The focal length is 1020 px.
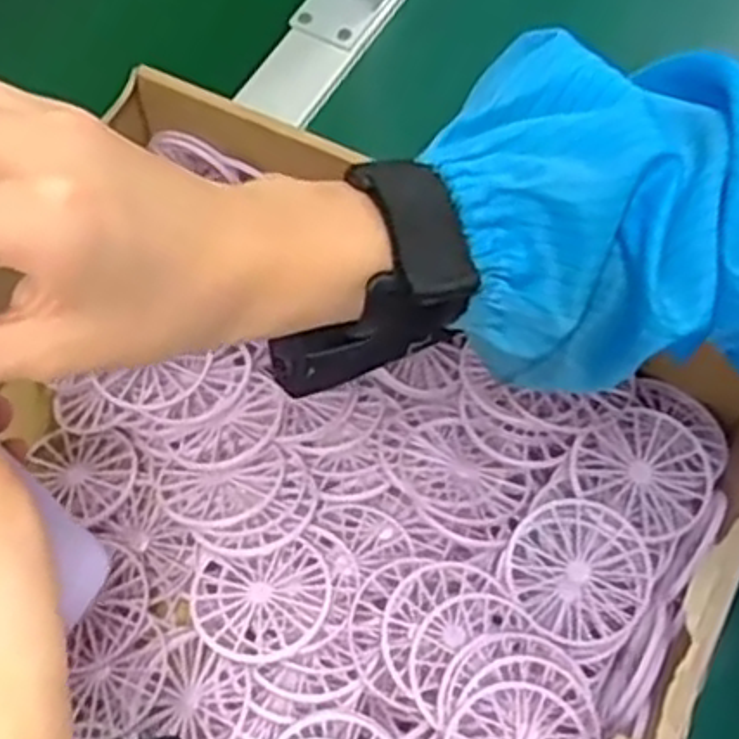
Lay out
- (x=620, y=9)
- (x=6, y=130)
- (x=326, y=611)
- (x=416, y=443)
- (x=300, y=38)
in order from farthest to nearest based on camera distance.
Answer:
(x=620, y=9)
(x=300, y=38)
(x=416, y=443)
(x=326, y=611)
(x=6, y=130)

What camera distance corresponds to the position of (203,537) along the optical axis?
1.251ft

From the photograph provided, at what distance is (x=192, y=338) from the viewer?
11.43 inches

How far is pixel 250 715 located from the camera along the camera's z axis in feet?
1.156

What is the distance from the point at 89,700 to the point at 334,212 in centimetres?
20.1

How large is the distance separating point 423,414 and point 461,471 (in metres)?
0.033

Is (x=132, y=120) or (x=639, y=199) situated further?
(x=132, y=120)

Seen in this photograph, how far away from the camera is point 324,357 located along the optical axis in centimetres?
35.4

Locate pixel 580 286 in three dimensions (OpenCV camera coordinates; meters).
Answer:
(0.065, -0.026, 0.322)

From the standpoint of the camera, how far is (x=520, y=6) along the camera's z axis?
61.4 centimetres

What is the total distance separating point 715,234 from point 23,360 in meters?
0.208

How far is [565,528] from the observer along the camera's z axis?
0.383 meters

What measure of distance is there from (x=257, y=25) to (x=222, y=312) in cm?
58.9

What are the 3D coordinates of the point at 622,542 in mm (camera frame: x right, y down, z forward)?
(90, 62, 382)

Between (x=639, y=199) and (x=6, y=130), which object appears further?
(x=639, y=199)

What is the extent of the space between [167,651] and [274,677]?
0.045 metres

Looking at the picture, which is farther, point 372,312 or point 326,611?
point 326,611

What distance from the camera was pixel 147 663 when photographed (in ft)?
1.222

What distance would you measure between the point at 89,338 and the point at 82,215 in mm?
38

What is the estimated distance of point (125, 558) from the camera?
39.4 cm

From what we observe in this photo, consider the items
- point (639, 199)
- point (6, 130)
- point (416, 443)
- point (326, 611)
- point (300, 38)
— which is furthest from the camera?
point (300, 38)

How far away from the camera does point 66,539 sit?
328 mm

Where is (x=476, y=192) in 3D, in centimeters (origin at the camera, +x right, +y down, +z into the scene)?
(3.3, -5.5, 31.7)
